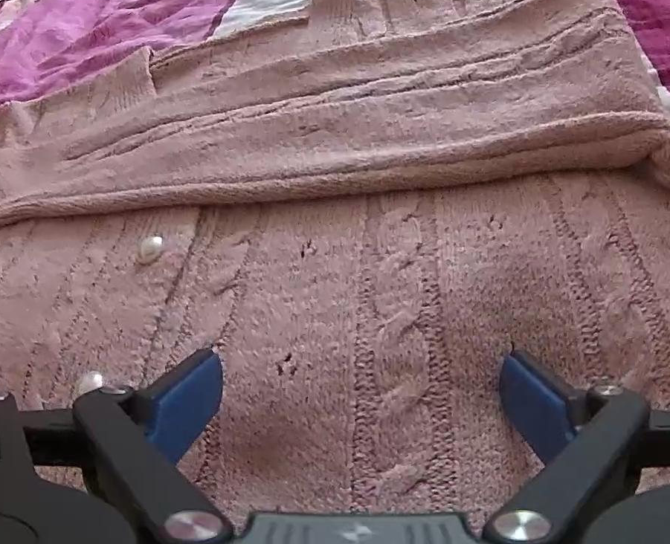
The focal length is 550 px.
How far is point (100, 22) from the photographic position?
1.713 ft

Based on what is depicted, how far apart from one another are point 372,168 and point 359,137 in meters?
0.027

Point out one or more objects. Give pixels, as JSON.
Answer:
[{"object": "cable-patterned cardigan", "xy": [398, 249]}]

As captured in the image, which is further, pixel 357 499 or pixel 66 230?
pixel 66 230

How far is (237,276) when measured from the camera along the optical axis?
20.8 cm

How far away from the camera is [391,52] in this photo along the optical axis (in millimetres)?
284

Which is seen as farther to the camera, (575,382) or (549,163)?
(549,163)

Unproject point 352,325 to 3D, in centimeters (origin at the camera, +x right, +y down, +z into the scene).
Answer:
(0.5, 1.7, 17.8)

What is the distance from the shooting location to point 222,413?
0.550ft

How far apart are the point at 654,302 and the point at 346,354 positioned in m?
0.098

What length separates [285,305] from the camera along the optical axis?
19.2cm

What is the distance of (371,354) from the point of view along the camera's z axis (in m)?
0.168

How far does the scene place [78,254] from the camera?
24.4 cm

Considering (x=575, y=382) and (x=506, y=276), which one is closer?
(x=575, y=382)

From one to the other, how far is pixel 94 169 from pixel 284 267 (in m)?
0.152

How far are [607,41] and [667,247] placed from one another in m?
0.119

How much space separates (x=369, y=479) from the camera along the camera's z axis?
0.145 meters

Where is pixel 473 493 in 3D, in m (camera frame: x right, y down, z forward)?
(0.036, 0.059, 0.135)
